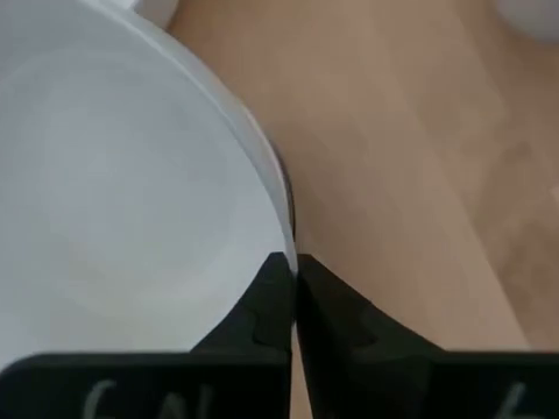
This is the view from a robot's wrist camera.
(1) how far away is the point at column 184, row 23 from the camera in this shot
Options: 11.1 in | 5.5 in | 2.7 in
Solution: 11.1 in
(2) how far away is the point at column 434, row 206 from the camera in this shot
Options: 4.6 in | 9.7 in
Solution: 9.7 in
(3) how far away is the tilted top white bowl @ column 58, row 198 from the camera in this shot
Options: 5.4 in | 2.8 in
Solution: 5.4 in
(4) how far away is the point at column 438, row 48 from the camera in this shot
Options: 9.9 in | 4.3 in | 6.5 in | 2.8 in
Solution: 9.9 in
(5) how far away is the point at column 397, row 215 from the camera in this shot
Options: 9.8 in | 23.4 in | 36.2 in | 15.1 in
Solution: 9.8 in
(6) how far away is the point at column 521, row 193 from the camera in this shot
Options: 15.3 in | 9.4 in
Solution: 9.4 in
